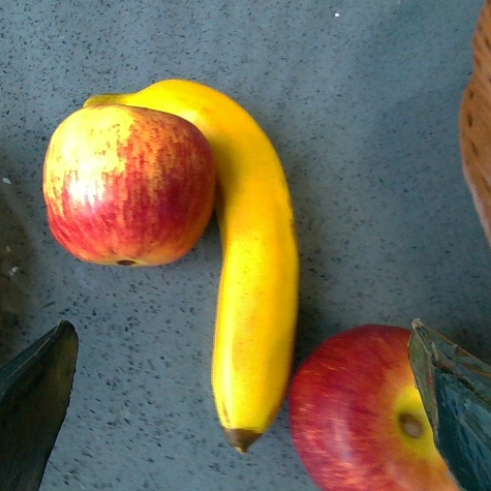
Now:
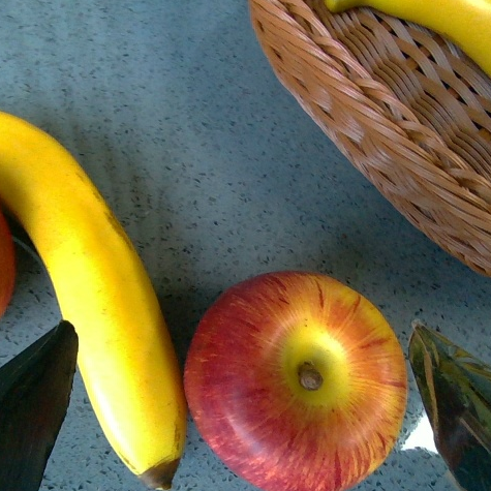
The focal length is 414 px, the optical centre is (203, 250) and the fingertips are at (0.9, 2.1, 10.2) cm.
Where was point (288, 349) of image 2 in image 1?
[404, 395]
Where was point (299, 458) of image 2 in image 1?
[382, 481]
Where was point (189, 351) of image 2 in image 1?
[314, 357]
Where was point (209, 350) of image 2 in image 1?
[339, 363]
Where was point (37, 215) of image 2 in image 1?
[240, 197]
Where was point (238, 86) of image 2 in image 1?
[423, 160]
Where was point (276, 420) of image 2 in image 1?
[376, 442]
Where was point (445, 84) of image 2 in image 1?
out of view
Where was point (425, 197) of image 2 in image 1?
out of view
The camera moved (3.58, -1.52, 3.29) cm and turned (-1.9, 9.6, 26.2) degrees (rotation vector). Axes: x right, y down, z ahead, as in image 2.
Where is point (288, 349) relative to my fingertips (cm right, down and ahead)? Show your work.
In image 1: (404, 395)
Lens distortion: small
With the camera's turn undone = (404, 395) rotated by (1.9, -9.6, -26.2) degrees = (361, 290)
Parallax in x = 361 - 288 = 73 px
Pixels from centre = 361 - 203 = 158 px
Depth = (focal length * move right - pixels from centre * move ahead) / parallax = (414 * 3.58 - 158 * 3.29) / 73 = (1482.12 - 519.82) / 73 = 962.3 / 73 = 13.2 cm
Right of the camera = (x - centre x) * depth / focal length = (288 - 203) * 13.2 / 414 = 2.7 cm
Down from the camera = (y - centre y) * depth / focal length = (349 - 250) * 13.2 / 414 = 3.2 cm
From the fingertips = (right, down, depth) - fingertips = (2.7, 3.2, 13.2) - (0.9, 2.1, 10.2) = (1.8, 1.1, 3.0) cm
Between the fingers? no
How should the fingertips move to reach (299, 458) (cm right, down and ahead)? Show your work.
In image 1: (382, 481)
Lens distortion: small
With the camera's turn undone = (382, 481) rotated by (1.9, -9.6, -26.2) degrees = (377, 370)
Parallax in y = 370 - 458 = -88 px
Pixels from centre = 370 - 250 = 120 px
Depth = (focal length * move down - pixels from centre * move ahead) / parallax = (414 * (-1.52) - 120 * 3.29) / (-88) = (-629.28 - 394.8) / (-88) = -1024.08 / (-88) = 11.6 cm
Right of the camera = (x - centre x) * depth / focal length = (299 - 203) * 11.6 / 414 = 2.7 cm
Down from the camera = (y - centre y) * depth / focal length = (458 - 250) * 11.6 / 414 = 5.8 cm
From the fingertips = (right, down, depth) - fingertips = (2.7, 5.8, 11.6) - (0.9, 2.1, 10.2) = (1.8, 3.7, 1.4) cm
Between the fingers? no
